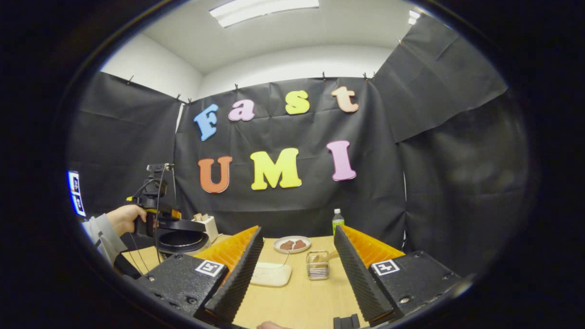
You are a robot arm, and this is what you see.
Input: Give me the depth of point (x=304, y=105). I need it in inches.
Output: Around 44.1 inches.
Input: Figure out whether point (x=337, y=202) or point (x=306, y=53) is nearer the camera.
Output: Point (x=337, y=202) sits closer.
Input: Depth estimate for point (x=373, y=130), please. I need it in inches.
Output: The camera is 39.2 inches from point (x=373, y=130).
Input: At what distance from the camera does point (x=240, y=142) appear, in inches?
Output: 44.0 inches, roughly.
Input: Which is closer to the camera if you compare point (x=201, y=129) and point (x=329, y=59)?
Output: Pretty sure it's point (x=201, y=129).
